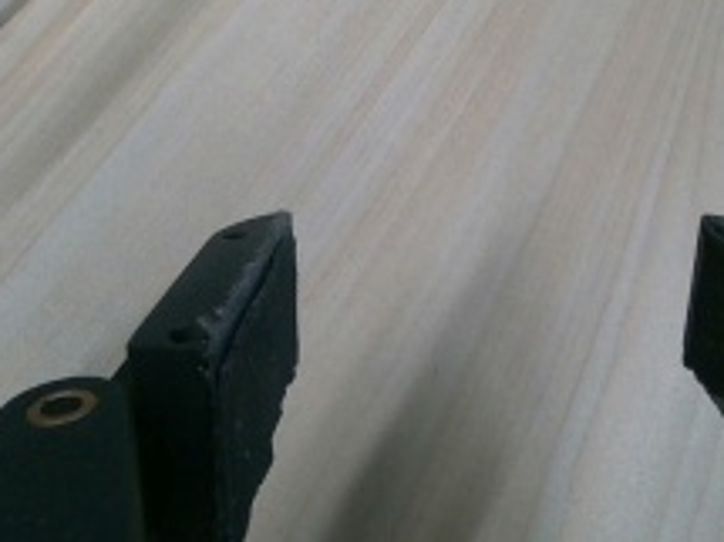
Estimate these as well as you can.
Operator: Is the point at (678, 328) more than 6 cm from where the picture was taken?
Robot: Yep.
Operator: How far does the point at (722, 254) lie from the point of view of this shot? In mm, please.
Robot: Estimated at 90 mm.
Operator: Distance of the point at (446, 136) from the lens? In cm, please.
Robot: Roughly 16.1 cm.
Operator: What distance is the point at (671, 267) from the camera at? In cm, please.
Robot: The depth is 15.6 cm.
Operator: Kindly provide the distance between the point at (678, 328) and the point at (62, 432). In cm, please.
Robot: That's roughly 12.6 cm.
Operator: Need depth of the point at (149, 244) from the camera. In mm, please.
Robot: Depth: 146 mm.
